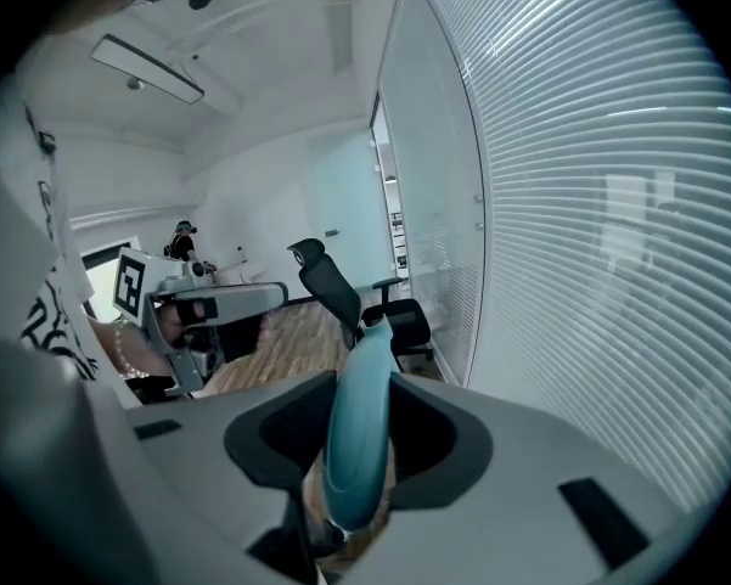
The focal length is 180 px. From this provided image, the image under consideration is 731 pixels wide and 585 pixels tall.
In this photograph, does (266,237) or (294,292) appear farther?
(294,292)

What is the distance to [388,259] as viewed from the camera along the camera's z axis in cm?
270.2

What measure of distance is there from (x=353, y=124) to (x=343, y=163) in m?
0.60

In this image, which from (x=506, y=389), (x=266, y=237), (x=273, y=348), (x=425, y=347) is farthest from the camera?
(x=266, y=237)

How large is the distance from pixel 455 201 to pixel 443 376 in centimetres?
118.8

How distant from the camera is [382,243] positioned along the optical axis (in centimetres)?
260.7

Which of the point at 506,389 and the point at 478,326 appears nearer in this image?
the point at 506,389

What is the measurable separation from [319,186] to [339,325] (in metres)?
1.90

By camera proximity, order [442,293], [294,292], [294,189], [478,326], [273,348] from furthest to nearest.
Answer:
[294,292] → [294,189] → [273,348] → [442,293] → [478,326]

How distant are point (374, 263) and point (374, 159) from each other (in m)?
1.49

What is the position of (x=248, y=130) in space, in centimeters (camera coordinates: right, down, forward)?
(-172.9, -236.1, 183.7)

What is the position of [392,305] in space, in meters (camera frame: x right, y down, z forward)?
(0.217, 0.109, 1.464)

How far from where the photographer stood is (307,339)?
203.8 cm

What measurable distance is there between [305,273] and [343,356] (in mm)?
1022

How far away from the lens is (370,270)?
2747mm

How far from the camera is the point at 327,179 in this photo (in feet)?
7.31

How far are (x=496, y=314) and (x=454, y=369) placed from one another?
642 millimetres

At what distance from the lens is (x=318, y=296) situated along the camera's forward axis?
0.98m

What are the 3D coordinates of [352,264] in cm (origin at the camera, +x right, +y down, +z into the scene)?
(-20.1, -41.9, 269.6)

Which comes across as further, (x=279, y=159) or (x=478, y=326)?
(x=279, y=159)

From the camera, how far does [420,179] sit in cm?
102.0

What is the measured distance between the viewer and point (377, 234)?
255.0cm

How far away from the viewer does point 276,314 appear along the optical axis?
108.34 inches
